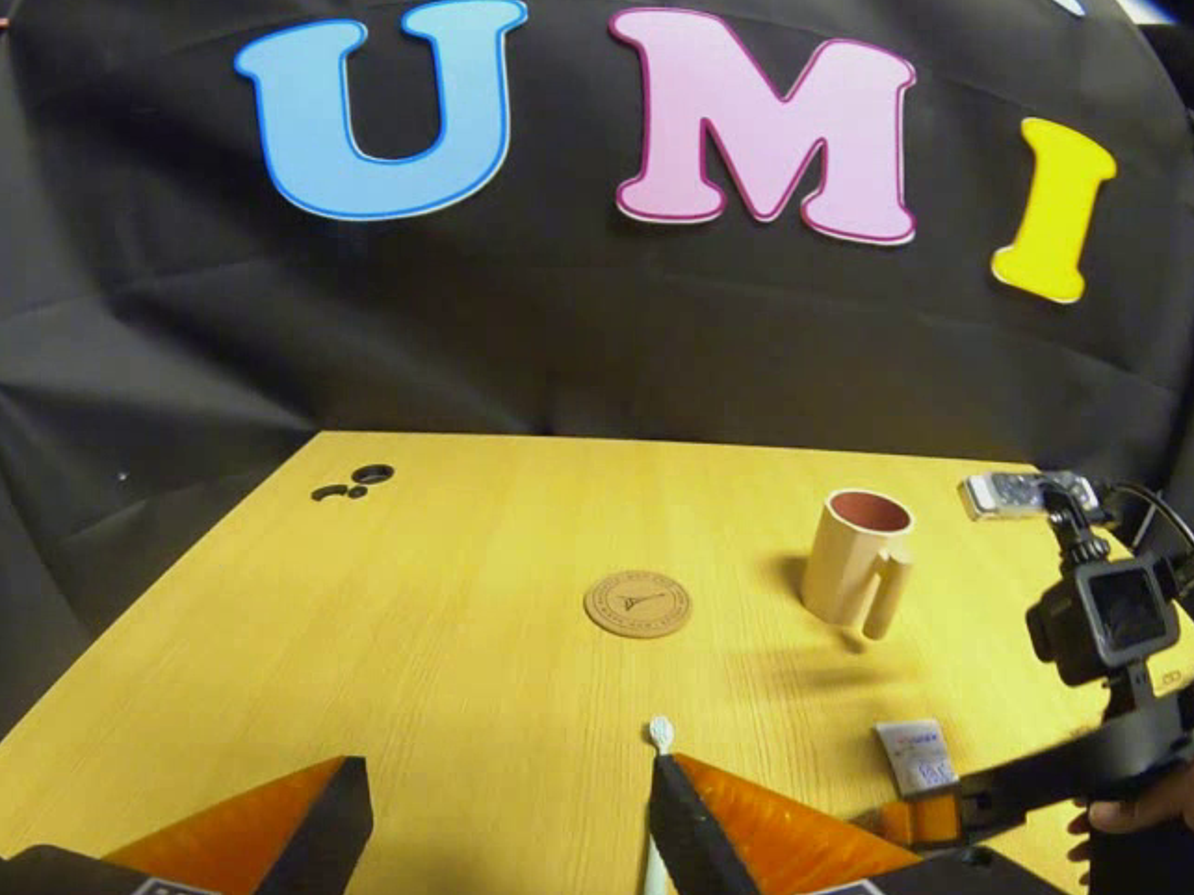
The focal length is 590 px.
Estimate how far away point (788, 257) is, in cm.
56.8
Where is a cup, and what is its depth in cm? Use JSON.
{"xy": [858, 557], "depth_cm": 40.3}
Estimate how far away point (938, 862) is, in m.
0.066
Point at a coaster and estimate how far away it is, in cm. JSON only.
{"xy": [635, 604], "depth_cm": 47.8}
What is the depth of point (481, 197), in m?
0.568
